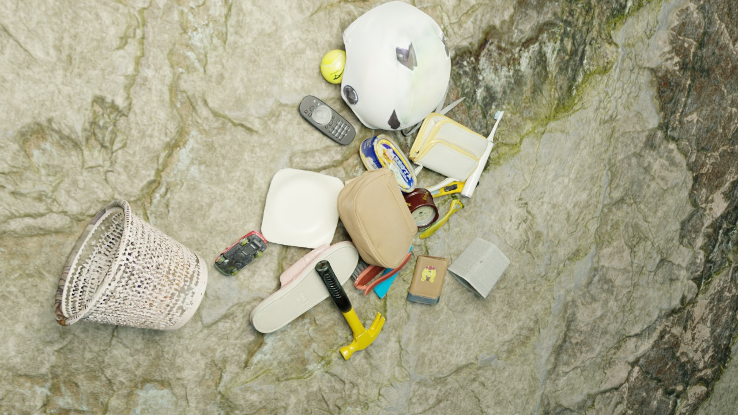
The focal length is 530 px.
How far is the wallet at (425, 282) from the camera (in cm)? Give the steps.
Opposite edges: (434, 256), (422, 303)
Physical span parallel to the image plane ~ 11.8 cm
Apparent span = sqrt((434 - 422)**2 + (303 - 256)**2) = 49 px
Distance from the camera = focal length * physical span / apparent span = 530 * 11.8 / 49 = 127.6 cm
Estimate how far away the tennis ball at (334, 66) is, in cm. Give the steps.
Opposite edges: (334, 49), (334, 84)
Physical span parallel to the image plane ~ 6.9 cm
Apparent span = 84 - 49 = 35 px
Distance from the camera = focal length * physical span / apparent span = 530 * 6.9 / 35 = 104.5 cm
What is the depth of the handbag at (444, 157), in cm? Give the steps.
Opposite edges: (462, 125), (429, 190)
Physical span parallel to the image plane ~ 16.4 cm
Apparent span = sqrt((462 - 429)**2 + (190 - 125)**2) = 73 px
Distance from the camera = focal length * physical span / apparent span = 530 * 16.4 / 73 = 119.1 cm
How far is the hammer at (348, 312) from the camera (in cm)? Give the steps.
Opposite edges: (321, 260), (350, 357)
Physical span parallel to the image plane ~ 22.3 cm
Apparent span = sqrt((350 - 321)**2 + (357 - 260)**2) = 101 px
Distance from the camera = focal length * physical span / apparent span = 530 * 22.3 / 101 = 117.0 cm
